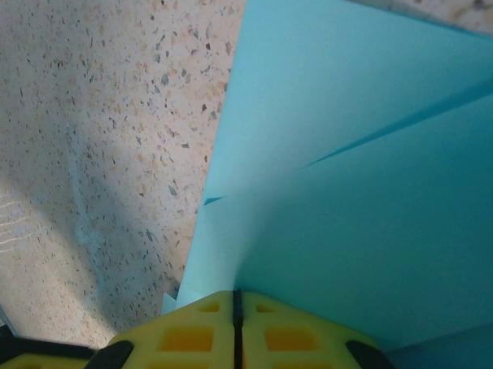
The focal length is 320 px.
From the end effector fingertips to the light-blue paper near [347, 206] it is 5 cm.
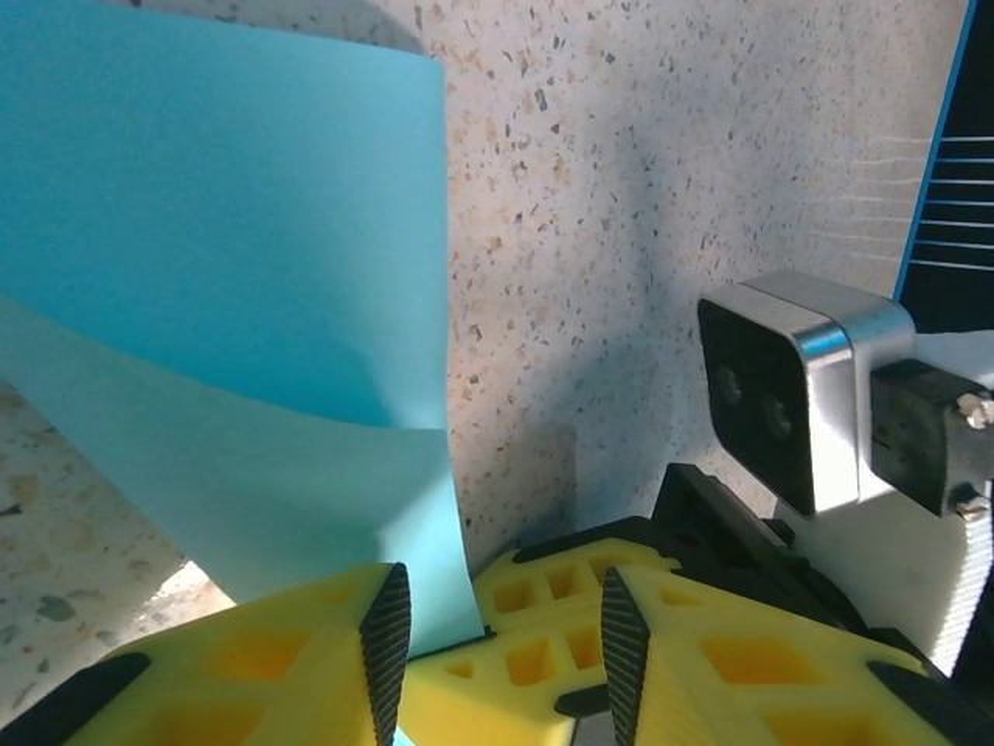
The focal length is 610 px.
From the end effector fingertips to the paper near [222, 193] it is 7 cm.
